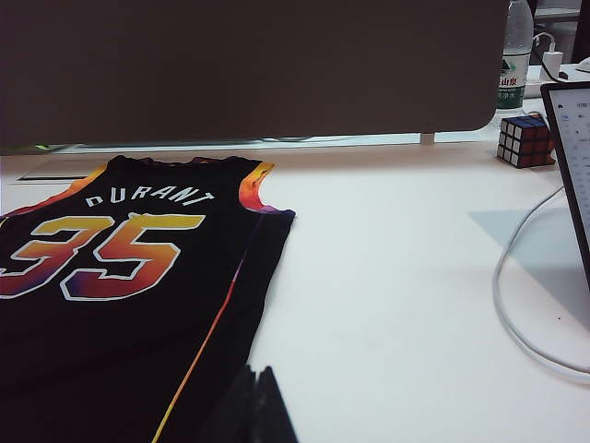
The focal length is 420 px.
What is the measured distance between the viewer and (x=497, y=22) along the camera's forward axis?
600mm

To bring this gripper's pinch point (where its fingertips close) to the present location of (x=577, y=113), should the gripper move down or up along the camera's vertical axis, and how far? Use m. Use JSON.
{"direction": "up", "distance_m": 0.126}

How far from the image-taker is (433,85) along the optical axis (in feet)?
2.155

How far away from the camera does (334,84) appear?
0.677m

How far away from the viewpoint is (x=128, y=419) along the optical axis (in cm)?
27.6

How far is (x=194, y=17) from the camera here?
0.653 meters

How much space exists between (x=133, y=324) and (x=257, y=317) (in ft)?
0.348

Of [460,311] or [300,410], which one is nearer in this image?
[300,410]

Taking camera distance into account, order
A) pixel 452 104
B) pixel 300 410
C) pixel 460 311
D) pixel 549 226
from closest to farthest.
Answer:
pixel 300 410 < pixel 460 311 < pixel 549 226 < pixel 452 104

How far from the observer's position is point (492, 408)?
0.263 meters

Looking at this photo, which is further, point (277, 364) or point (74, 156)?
point (74, 156)

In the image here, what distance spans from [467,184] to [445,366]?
12.82 inches

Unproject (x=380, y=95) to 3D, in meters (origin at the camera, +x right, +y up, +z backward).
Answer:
(0.129, 0.200, -0.676)

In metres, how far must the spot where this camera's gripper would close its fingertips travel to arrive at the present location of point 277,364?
0.224

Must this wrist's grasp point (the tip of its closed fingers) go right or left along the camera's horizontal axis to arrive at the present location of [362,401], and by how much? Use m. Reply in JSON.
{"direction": "right", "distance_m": 0.050}

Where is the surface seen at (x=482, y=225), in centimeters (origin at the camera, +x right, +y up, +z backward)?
(19.9, -0.6, -46.0)

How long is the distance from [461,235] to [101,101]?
64.8 cm

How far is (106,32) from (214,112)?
0.207 m

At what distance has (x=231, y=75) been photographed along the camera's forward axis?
692 millimetres

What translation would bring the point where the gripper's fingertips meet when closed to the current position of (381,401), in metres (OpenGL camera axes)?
(0.062, -0.081, -0.179)

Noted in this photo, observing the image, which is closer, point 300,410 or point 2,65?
point 300,410

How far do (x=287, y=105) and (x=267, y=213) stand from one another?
0.851ft

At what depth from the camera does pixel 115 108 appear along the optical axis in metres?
0.753

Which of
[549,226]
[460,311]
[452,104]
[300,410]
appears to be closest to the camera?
[300,410]

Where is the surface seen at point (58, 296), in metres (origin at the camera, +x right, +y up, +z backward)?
(-0.229, -0.073, -0.400)

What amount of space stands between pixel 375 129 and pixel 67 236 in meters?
0.485

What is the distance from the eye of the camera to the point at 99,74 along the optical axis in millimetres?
724
